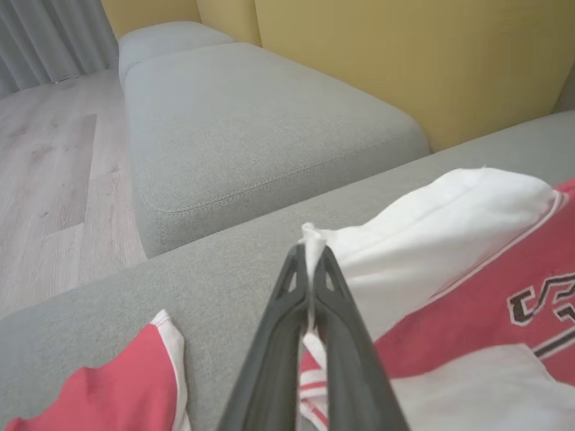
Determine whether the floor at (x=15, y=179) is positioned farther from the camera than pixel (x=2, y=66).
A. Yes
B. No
B
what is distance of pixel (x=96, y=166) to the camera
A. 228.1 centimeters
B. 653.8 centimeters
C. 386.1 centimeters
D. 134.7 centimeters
D
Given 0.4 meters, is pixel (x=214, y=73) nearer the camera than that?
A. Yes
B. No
B
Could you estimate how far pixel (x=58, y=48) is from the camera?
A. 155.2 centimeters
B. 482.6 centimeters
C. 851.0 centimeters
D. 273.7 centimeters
D
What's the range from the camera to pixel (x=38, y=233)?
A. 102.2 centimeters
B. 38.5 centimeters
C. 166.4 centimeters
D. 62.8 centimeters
A
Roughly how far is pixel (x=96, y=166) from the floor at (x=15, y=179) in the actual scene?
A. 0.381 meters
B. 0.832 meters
A
